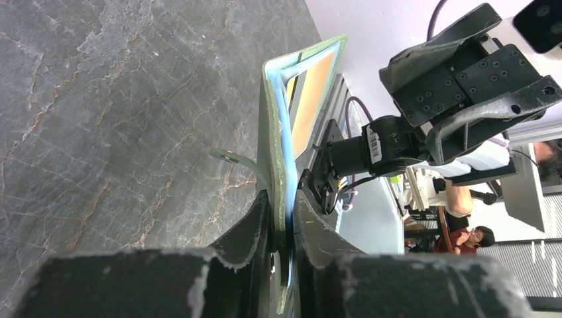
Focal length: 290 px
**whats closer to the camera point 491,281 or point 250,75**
Point 491,281

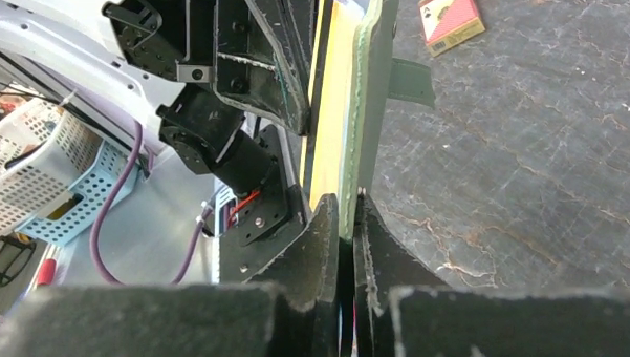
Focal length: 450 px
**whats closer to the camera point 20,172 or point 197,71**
Point 197,71

